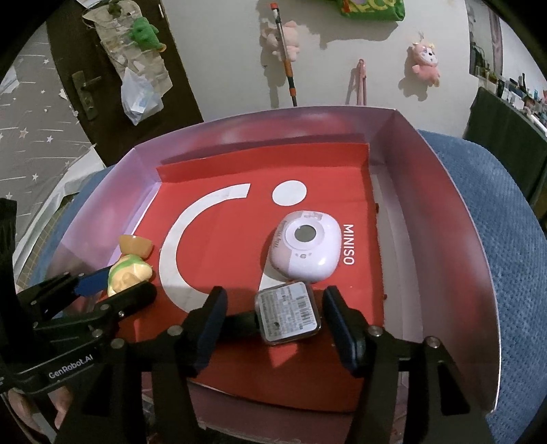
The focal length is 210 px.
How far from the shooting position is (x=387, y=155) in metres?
0.173

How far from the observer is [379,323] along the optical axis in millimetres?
110

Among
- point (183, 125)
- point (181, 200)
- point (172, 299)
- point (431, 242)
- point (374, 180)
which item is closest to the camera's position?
point (431, 242)

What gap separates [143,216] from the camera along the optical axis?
22.8 cm

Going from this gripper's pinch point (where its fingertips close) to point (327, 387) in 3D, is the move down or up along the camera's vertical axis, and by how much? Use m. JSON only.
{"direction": "down", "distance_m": 0.049}

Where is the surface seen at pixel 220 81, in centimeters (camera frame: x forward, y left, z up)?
(102.0, 34.0, 98.6)

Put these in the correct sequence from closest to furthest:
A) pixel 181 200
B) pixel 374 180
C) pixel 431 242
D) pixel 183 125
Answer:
pixel 431 242 → pixel 374 180 → pixel 181 200 → pixel 183 125

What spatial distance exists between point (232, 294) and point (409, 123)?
19.1 centimetres

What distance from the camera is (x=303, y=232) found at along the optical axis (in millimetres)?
133

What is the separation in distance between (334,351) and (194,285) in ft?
0.376

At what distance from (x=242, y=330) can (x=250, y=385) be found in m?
0.037

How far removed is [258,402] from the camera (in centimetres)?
9.6

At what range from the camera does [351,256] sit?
14.2cm

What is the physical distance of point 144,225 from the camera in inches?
8.50

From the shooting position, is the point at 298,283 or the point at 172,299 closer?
the point at 298,283

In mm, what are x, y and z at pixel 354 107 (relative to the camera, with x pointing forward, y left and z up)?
(152, -72, 117)

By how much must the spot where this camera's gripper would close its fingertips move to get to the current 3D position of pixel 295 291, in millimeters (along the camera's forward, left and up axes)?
(-15, -11, 6)

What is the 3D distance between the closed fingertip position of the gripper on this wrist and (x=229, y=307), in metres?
0.037

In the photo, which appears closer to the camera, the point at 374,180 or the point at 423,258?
the point at 423,258

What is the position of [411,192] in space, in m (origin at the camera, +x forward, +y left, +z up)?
(0.134, -0.106, 0.035)

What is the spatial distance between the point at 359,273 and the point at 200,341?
0.108 m

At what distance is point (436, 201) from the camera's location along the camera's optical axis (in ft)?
0.321

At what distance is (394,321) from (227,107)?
146.9 centimetres

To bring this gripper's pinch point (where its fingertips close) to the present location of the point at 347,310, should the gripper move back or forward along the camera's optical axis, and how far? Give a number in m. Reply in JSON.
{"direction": "back", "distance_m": 0.040}

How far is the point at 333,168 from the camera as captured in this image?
0.196 meters

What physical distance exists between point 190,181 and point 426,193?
0.813ft
